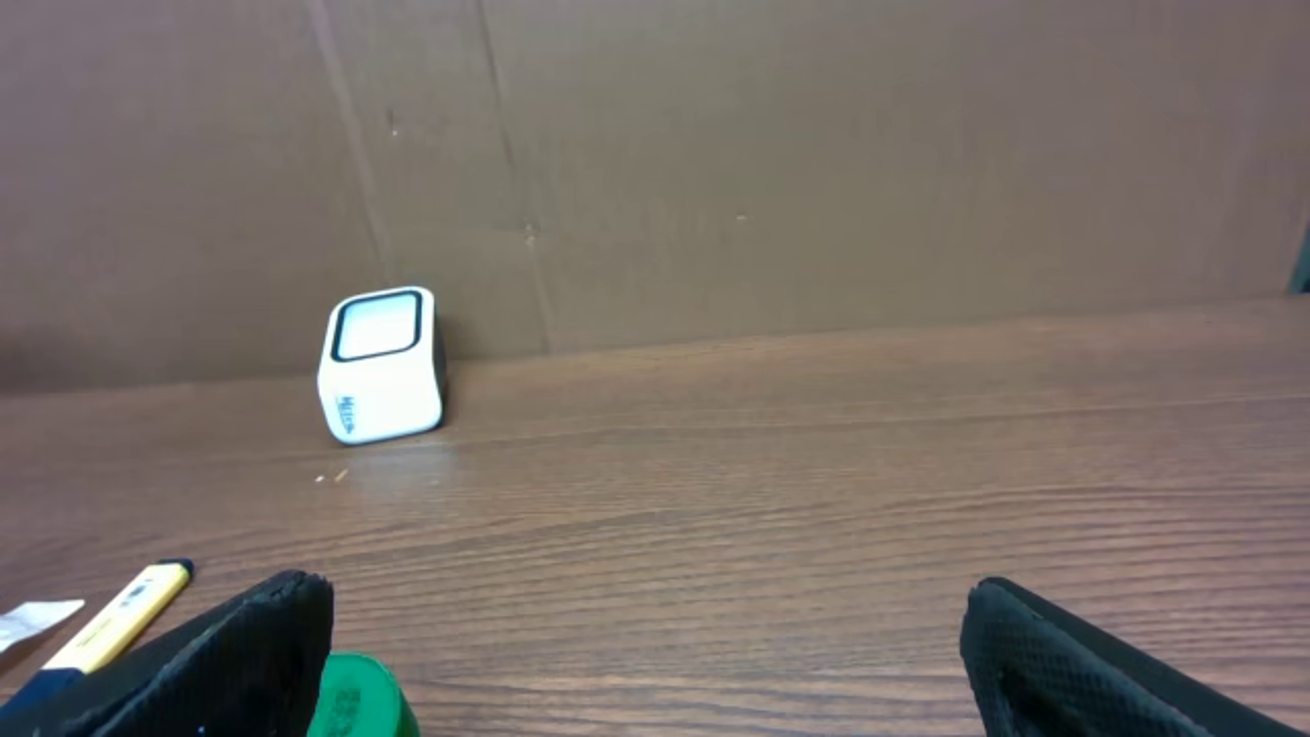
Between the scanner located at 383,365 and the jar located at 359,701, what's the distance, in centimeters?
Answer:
34.4 cm
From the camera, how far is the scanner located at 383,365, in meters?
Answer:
0.515 m
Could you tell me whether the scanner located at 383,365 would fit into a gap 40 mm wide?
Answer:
no
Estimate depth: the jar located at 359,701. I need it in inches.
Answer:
8.2 in
